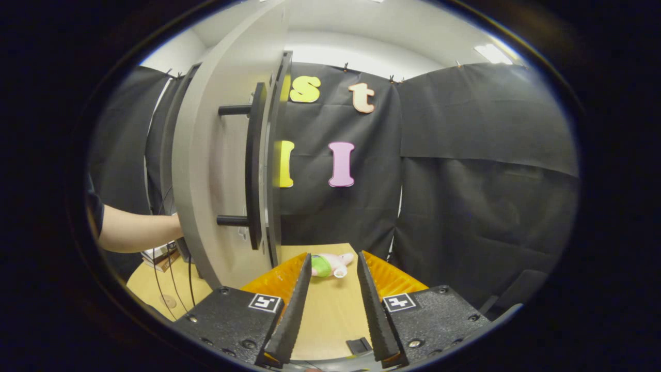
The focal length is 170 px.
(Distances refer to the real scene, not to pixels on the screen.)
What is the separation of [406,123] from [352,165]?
1.718ft

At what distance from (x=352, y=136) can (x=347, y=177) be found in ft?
1.029

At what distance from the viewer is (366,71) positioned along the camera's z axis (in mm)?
990

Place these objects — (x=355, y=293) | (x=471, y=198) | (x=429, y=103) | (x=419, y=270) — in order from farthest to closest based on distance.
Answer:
(x=419, y=270)
(x=429, y=103)
(x=471, y=198)
(x=355, y=293)

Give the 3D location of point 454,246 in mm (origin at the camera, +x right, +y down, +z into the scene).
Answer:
(690, 362, 692)

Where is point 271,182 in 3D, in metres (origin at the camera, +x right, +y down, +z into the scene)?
(-0.162, -0.022, 0.433)

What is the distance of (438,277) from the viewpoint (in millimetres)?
750

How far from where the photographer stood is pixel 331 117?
0.988 meters

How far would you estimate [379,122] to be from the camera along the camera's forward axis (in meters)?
1.041

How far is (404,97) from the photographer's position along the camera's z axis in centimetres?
96.4

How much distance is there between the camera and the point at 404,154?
1.042 m

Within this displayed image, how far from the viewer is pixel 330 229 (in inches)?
42.76

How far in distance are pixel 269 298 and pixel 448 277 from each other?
110.4 cm

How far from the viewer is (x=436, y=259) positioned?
797mm

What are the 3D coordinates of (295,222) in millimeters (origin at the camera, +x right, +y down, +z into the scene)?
(-230, 243, 1023)

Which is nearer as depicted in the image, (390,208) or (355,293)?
(355,293)

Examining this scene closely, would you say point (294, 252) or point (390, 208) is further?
point (390, 208)

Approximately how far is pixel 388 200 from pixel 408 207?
0.159 meters

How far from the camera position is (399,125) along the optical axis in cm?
104.4

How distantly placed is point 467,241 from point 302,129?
1.210 metres

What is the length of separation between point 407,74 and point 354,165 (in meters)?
1.082

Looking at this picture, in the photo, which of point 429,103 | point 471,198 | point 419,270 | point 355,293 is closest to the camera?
point 355,293

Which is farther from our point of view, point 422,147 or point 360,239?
point 360,239
